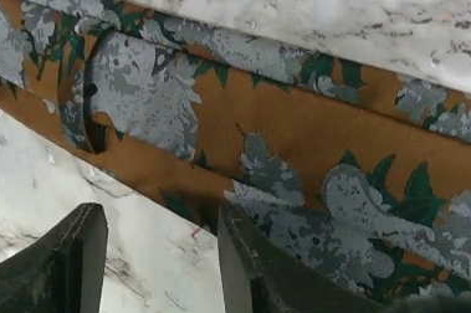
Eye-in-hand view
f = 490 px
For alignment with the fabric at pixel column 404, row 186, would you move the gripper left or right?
right
